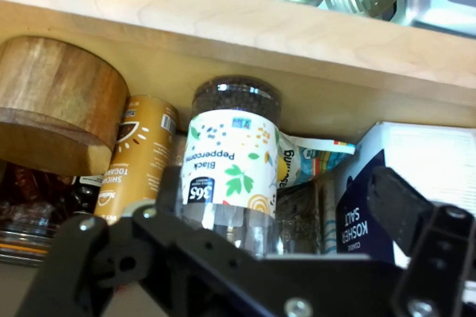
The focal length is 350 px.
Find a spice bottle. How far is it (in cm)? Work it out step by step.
Position in the image: (228, 168)
Edges: (182, 163), (276, 165)
Size in the image = √((276 - 182)² + (165 - 163)²) = 94 px
Real size ≈ 6.2 cm
Depth = focal length · real size / size in the image = 350 · 6.2 / 94 = 23.1 cm
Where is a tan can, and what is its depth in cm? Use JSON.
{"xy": [150, 120], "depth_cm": 27.5}
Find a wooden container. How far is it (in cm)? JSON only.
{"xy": [42, 122], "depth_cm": 20.7}
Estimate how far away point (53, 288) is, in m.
0.08
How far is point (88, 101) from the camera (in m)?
0.23
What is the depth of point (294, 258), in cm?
9.7
